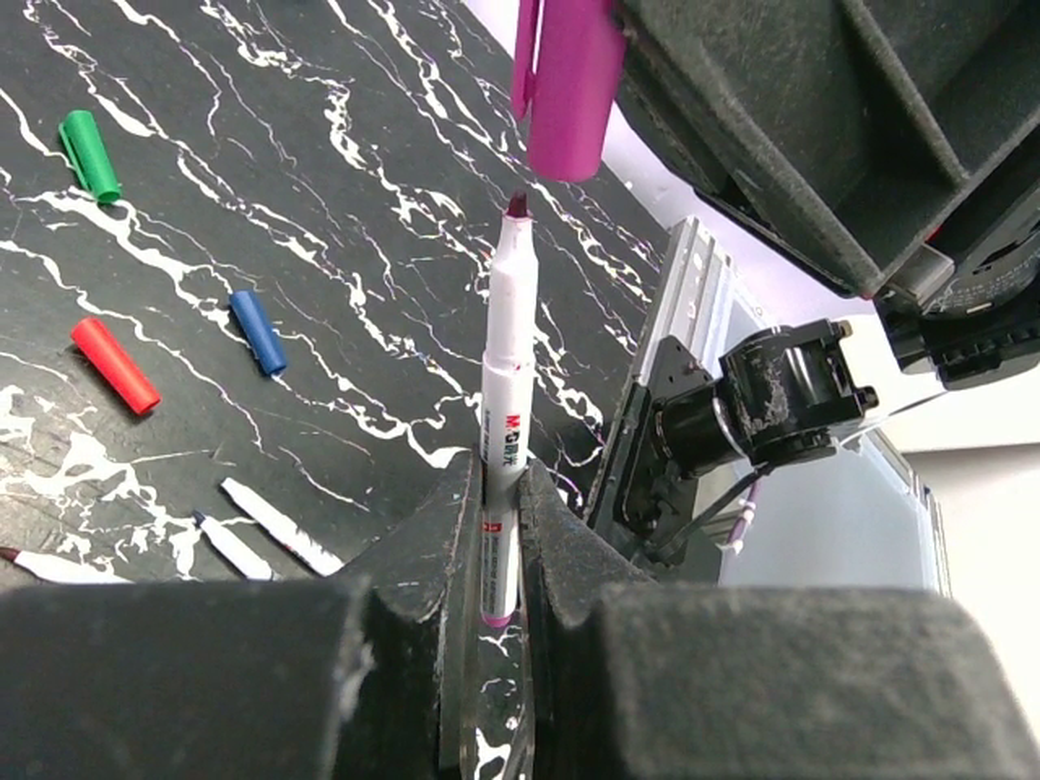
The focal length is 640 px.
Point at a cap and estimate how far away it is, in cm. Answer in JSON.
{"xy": [569, 90], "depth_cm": 8.1}
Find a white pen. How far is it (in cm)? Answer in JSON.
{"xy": [506, 374], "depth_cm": 11.9}
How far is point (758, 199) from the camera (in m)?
0.11
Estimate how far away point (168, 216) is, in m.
0.30
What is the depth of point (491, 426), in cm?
12.8
